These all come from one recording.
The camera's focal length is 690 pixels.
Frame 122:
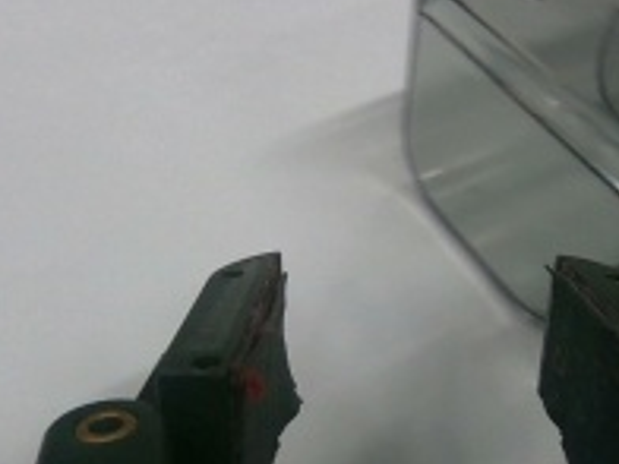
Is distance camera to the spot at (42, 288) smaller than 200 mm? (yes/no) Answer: yes
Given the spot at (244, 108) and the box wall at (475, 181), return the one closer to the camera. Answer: box wall at (475, 181)
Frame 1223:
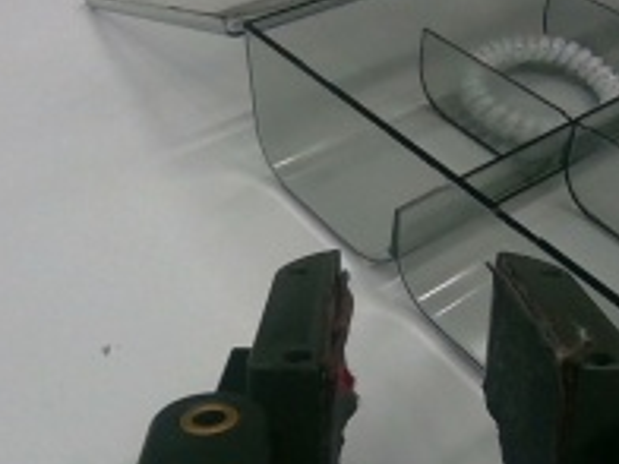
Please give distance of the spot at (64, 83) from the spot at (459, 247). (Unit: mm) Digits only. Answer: 160
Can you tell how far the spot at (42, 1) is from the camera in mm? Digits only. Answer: 287
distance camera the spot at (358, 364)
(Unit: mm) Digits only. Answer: 156
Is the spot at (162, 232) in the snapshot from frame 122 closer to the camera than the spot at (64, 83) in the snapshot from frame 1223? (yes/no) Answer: yes
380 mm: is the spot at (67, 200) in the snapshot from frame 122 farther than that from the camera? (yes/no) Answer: no
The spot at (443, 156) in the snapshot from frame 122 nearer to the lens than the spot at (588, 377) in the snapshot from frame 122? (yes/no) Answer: no
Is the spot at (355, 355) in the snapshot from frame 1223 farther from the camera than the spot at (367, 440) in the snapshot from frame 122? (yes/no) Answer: yes
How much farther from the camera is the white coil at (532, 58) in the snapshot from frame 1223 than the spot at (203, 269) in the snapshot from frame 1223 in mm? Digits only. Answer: 60
